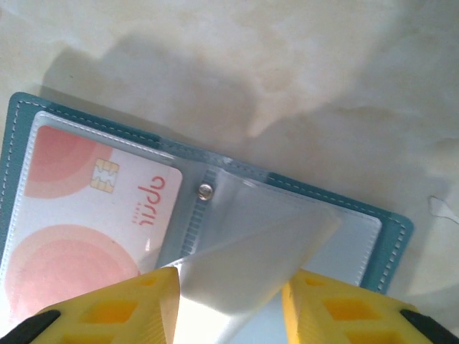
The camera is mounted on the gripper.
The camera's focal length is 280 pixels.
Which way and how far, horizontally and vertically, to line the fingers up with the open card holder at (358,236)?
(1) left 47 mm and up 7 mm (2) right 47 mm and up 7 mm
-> (2)
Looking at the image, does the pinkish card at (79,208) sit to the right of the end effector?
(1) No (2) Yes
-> (1)
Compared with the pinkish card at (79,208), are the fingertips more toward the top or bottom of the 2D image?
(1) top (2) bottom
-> (2)
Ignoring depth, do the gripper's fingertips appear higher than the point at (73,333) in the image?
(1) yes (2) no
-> (1)
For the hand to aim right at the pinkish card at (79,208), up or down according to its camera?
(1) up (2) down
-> (1)
